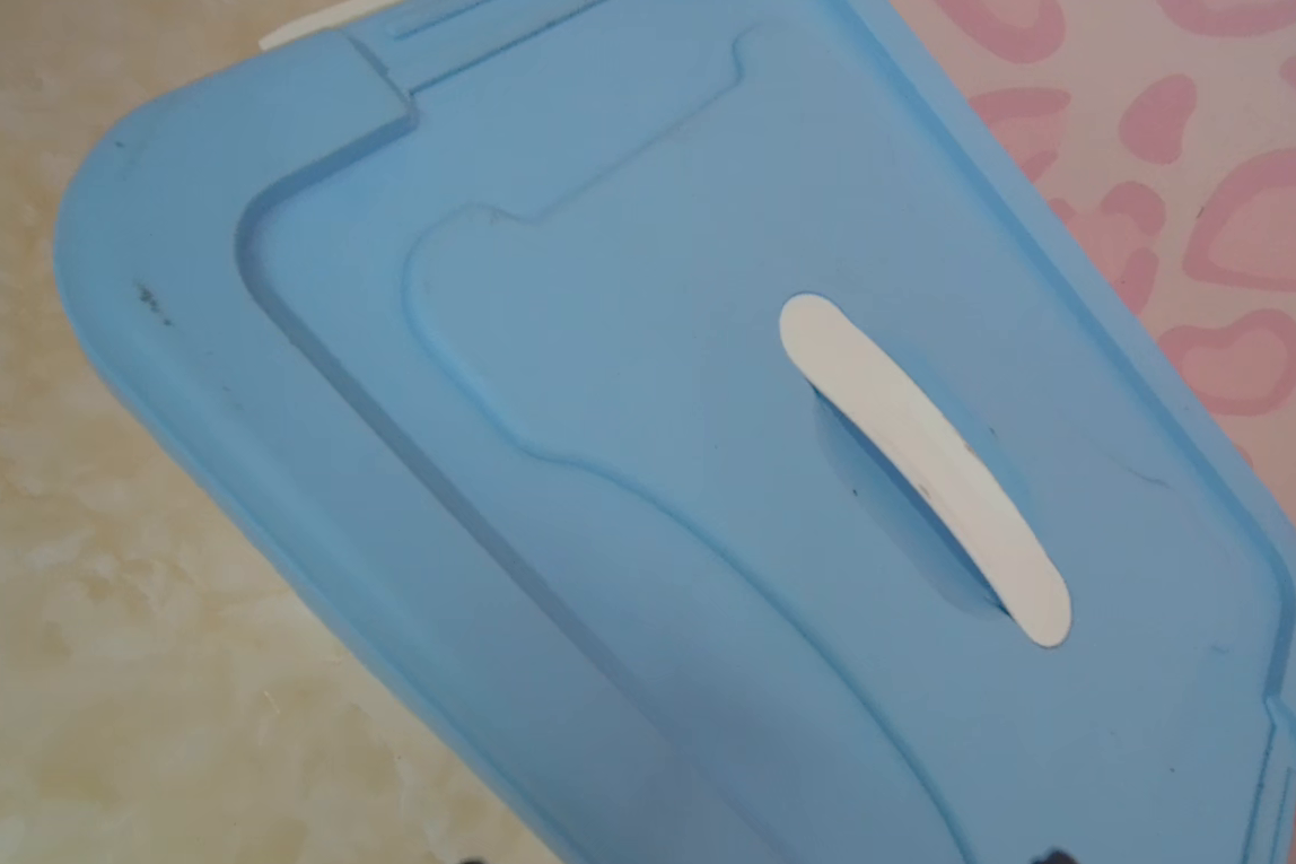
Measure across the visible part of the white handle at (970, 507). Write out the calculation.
Physical span ≈ 11.5 cm
Edges: (791, 299), (1069, 623)
Span in pixels = √((1069 - 791)² + (623 - 299)²) = 427 px
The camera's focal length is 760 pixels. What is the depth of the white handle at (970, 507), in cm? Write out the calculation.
Depth = focal length × physical span / span in pixels = 760 × 11.5 / 427 = 20.5 cm
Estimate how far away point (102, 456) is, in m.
0.266
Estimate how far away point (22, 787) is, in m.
0.233
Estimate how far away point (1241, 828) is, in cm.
22.5
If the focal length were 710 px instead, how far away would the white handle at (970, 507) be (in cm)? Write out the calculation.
Depth = focal length × physical span / span in pixels = 710 × 11.5 / 427 = 19.1 cm
